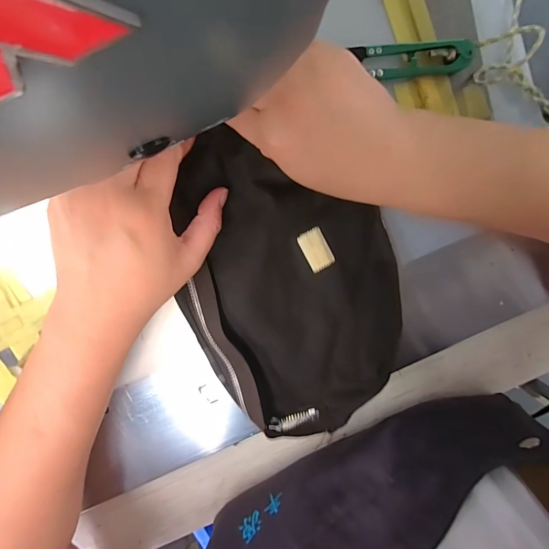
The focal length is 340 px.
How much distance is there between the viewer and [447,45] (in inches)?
8.85

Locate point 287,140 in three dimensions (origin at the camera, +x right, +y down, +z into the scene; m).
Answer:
(0.007, -0.072, 0.184)

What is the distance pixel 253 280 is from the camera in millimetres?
245

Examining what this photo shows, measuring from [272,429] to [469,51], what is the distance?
0.979 feet

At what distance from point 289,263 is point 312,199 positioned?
4.9cm

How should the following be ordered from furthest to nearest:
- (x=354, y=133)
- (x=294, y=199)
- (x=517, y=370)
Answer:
(x=517, y=370) → (x=294, y=199) → (x=354, y=133)

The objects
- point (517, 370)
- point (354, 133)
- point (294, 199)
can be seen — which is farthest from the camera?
point (517, 370)

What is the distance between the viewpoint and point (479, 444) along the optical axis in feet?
0.72

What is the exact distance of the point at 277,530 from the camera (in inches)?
9.29

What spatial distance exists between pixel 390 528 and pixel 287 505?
70 millimetres

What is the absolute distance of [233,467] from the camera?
0.991ft

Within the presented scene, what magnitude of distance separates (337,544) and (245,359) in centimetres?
12.9

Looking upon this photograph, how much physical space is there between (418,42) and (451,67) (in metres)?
0.03

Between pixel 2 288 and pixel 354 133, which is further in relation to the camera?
pixel 2 288

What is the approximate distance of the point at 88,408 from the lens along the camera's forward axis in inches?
8.48

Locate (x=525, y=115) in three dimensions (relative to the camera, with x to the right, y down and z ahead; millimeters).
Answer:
(180, -115, 246)

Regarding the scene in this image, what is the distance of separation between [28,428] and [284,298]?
0.588ft

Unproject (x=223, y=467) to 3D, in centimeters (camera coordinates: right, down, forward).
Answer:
(-4.5, 17.1, 30.3)

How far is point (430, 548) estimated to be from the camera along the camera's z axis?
20.3cm

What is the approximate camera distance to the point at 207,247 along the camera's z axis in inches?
9.02

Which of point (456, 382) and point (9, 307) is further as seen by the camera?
point (456, 382)

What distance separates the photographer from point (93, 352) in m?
0.20
